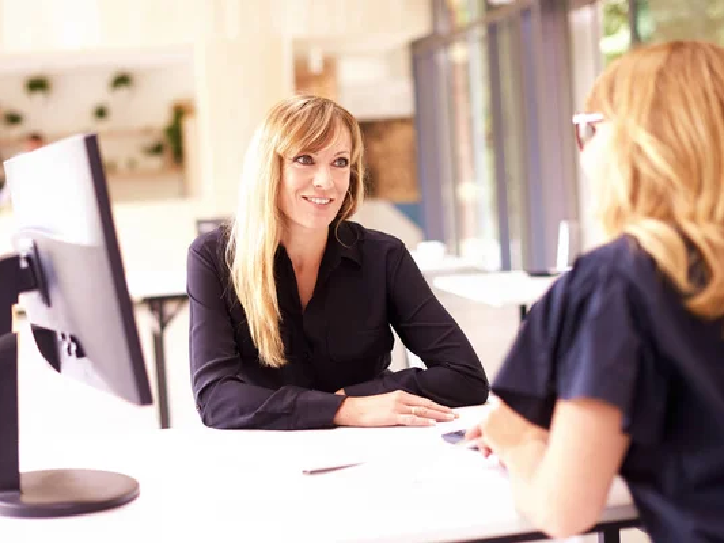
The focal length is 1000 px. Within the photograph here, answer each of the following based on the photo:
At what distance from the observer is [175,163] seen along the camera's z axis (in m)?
12.9

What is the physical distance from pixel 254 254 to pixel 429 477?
81cm

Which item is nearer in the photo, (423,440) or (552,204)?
(423,440)

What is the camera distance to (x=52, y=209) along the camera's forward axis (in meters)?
1.38

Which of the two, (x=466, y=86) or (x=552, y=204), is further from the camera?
(x=466, y=86)

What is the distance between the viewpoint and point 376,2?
9.59m

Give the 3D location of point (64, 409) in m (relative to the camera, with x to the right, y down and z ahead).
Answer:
(-1.58, 0.73, 5.29)

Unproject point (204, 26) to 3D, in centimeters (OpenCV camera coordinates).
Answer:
(-150, -233, 949)

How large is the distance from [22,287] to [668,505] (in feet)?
3.10

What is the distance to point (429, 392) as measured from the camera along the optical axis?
2021mm

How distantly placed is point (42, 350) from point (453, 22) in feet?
27.1

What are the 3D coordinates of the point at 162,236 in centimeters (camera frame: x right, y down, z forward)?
(-190, -33, 948)

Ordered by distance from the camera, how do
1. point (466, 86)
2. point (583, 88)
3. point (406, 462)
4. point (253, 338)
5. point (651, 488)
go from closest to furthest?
point (651, 488) < point (406, 462) < point (253, 338) < point (583, 88) < point (466, 86)

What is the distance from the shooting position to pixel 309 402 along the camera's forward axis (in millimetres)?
1861

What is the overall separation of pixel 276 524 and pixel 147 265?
27.7 feet

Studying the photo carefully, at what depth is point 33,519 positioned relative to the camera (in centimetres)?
140

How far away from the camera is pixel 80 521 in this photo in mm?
1375

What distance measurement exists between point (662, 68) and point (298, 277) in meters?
1.23

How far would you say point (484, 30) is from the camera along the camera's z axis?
8.59 m

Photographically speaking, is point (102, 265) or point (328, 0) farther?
point (328, 0)

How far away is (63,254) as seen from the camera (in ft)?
4.49

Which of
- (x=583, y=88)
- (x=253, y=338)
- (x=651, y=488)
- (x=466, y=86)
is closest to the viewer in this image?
(x=651, y=488)

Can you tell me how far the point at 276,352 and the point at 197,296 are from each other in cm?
20
